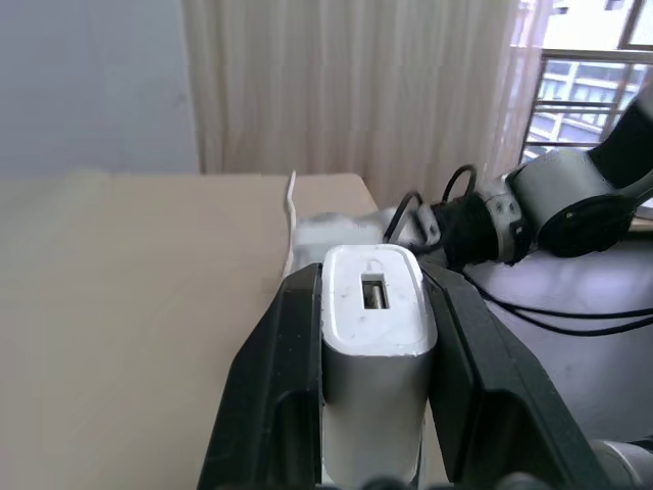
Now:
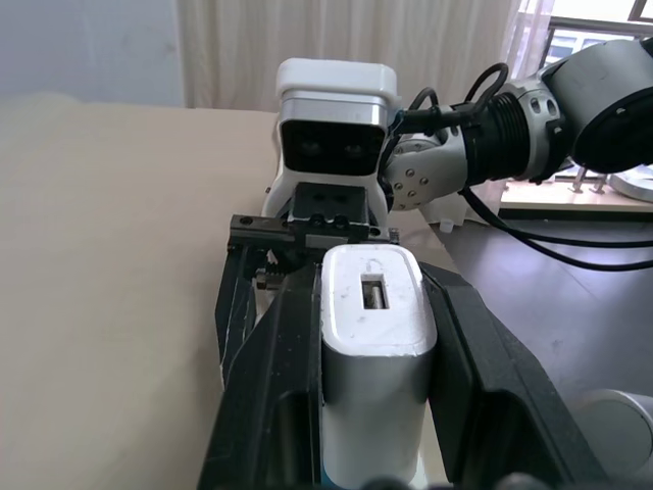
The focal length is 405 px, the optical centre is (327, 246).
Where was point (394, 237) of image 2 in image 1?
hidden
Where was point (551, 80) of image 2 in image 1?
[514, 182]
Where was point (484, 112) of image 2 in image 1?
[457, 212]
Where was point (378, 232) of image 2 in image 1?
hidden
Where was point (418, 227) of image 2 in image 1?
hidden
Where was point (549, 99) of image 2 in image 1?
[511, 203]
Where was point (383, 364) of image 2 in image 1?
moved
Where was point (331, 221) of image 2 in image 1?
hidden
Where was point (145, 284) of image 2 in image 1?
[183, 374]
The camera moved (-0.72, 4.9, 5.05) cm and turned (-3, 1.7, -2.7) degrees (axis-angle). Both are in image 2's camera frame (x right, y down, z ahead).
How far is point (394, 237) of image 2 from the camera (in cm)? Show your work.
In image 1: hidden, so can't triangulate
Depth ≈ 18.7 cm
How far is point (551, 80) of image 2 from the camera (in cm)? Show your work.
In image 1: (514, 182)
Lens distortion: small
Without the rotation = (514, 182) rotated by (3, -1.7, 2.7) degrees = (505, 170)
Disparity in y = 170 - 80 = 90 px
Pixels from centre = 170 - 246 = -76 px
Depth = (focal length × move down - pixels from centre × move ahead) / disparity = (405 × 4.9 - (-76) × 5.05) / 90 = (1984.5 - (-383.8)) / 90 = 2368.3 / 90 = 26.3 cm
